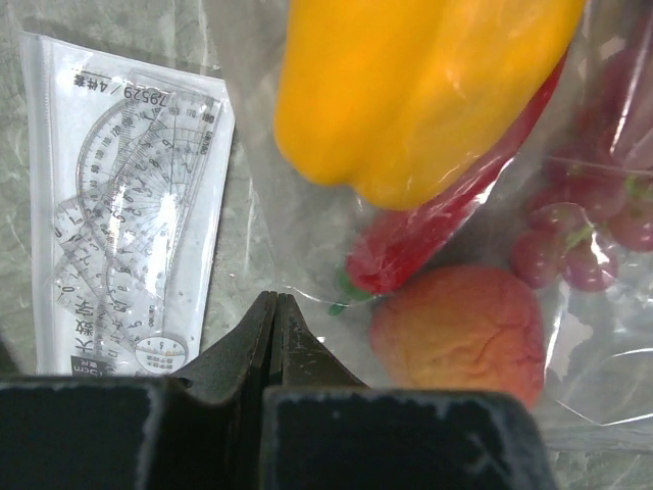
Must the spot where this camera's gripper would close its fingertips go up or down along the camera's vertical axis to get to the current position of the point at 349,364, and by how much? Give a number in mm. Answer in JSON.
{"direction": "down", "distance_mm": 42}

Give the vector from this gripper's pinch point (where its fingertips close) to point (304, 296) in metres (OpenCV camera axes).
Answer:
(0.006, 0.006, 0.056)

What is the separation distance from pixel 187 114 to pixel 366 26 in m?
0.091

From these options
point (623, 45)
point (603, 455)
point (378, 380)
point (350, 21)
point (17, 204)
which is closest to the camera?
point (350, 21)

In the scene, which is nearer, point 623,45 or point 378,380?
point 623,45

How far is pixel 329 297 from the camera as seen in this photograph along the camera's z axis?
0.204 meters

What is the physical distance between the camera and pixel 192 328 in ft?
0.689

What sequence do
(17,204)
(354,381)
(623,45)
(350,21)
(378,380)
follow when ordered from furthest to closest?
(378,380)
(17,204)
(623,45)
(350,21)
(354,381)

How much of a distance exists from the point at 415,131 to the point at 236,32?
3.25 inches

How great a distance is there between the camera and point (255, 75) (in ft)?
0.535

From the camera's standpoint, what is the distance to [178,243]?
0.191 meters

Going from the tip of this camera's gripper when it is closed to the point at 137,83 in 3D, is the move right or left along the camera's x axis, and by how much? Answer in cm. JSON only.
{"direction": "left", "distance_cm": 5.6}

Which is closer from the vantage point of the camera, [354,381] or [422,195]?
[354,381]

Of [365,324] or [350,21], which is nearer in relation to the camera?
[350,21]

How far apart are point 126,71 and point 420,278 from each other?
138mm

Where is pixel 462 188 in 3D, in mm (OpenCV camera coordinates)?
(44, -18, 145)

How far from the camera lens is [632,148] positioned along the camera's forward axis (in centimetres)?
17.0

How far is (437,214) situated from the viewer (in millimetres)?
154

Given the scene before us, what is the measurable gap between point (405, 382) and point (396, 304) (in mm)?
30

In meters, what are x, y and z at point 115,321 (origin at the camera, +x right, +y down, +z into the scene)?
(-0.102, 0.037, 0.206)

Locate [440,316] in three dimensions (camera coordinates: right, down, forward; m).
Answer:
(0.041, 0.026, 0.164)

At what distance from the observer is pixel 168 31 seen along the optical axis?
15.6 centimetres

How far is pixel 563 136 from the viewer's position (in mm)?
172

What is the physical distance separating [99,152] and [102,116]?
1.5 cm

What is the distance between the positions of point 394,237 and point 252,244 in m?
0.065

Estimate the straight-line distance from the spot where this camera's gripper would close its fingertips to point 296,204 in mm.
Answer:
51

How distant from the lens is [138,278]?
0.197 m
